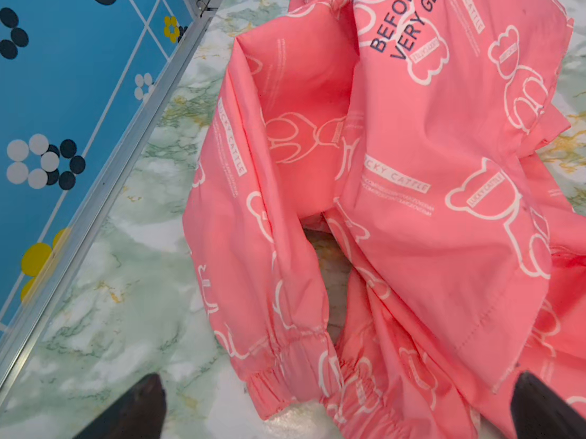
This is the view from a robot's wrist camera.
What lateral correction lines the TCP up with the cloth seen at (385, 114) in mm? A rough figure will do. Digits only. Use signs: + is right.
26

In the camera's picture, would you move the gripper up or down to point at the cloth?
up

